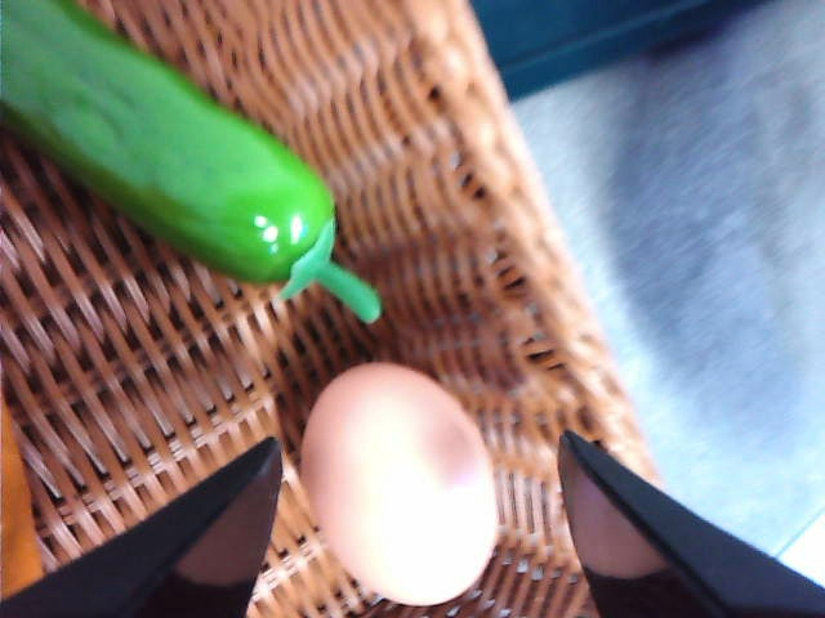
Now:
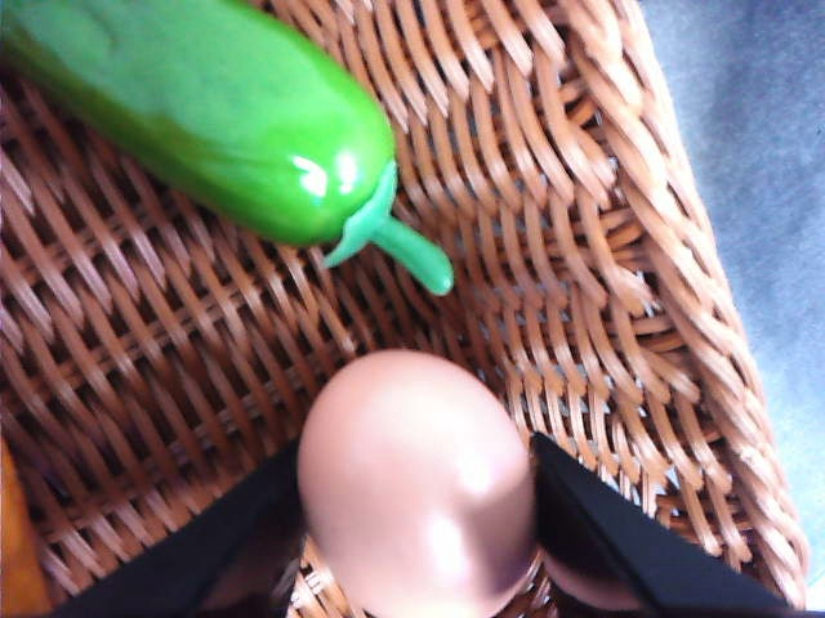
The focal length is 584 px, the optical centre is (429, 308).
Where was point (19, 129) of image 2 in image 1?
[38, 196]
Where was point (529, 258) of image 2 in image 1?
[444, 296]
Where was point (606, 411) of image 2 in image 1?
[513, 420]
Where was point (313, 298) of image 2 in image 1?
[272, 330]
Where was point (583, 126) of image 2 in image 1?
[473, 196]
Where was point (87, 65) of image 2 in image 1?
[98, 150]
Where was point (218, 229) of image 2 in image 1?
[193, 273]
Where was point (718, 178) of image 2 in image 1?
[621, 233]
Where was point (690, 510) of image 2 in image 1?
hidden
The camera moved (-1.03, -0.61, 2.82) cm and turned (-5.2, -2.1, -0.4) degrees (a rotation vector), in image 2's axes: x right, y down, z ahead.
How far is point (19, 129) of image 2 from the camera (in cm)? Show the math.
Same point in image 1: (38, 196)
Lens distortion: small
With the camera's turn undone = (38, 196) rotated by (5.2, 2.1, 0.4) degrees = (61, 141)
Parallax in x = 61 - 19 = 42 px
Pixels from centre = 61 - 429 = -368 px
Depth = (focal length · move right - pixels from centre · move ahead) / parallax = (584 · (-1.03) - (-368) · 2.82) / 42 = (-601.52 - (-1037.76)) / 42 = 436.24 / 42 = 10.4 cm
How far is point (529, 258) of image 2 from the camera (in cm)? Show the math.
Same point in image 1: (444, 296)
Lens distortion: small
With the camera's turn undone = (444, 296) rotated by (5.2, 2.1, 0.4) degrees = (466, 243)
Parallax in x = 466 - 529 = -63 px
Pixels from centre = 466 - 429 = 37 px
Depth = (focal length · move right - pixels from centre · move ahead) / parallax = (584 · (-1.03) - 37 · 2.82) / (-63) = (-601.52 - 104.34) / (-63) = -705.86 / (-63) = 11.2 cm
